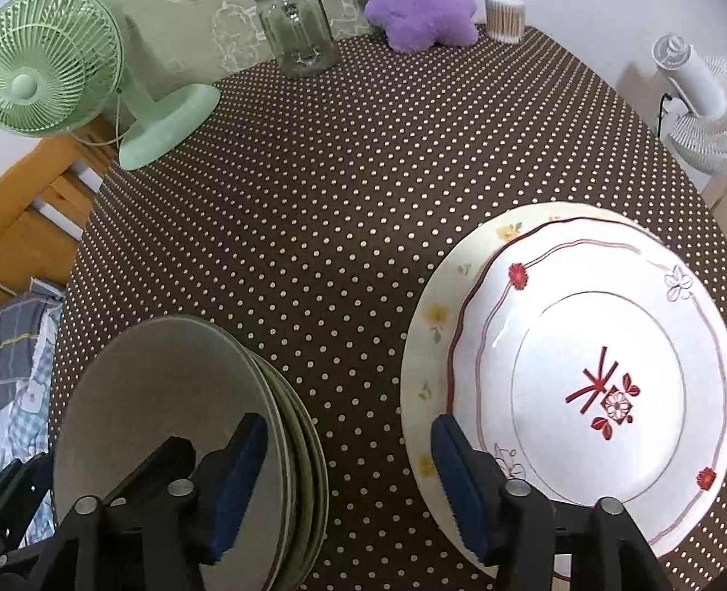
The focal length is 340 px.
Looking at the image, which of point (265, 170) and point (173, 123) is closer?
point (265, 170)

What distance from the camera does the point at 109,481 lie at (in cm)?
10.9

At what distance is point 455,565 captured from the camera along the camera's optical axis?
136mm

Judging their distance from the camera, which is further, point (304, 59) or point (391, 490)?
point (304, 59)

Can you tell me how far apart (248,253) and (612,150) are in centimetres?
34.2

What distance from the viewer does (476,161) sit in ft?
0.817

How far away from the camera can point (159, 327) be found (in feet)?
0.431

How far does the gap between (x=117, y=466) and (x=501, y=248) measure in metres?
0.215

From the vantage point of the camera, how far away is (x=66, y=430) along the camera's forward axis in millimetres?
105

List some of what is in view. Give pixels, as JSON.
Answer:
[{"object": "white fan", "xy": [708, 111]}, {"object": "cotton-swab tub", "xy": [504, 16]}]

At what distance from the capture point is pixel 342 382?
0.192 m

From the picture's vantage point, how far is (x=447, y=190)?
0.240 m

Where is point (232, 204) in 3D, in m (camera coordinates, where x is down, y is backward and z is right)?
(-0.082, -0.277, -0.113)

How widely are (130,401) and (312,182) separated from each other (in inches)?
8.26

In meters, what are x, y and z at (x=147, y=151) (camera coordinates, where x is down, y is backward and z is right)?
(-0.198, -0.350, -0.275)

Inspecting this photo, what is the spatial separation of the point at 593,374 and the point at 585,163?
0.196 metres

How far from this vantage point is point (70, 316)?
0.269 metres
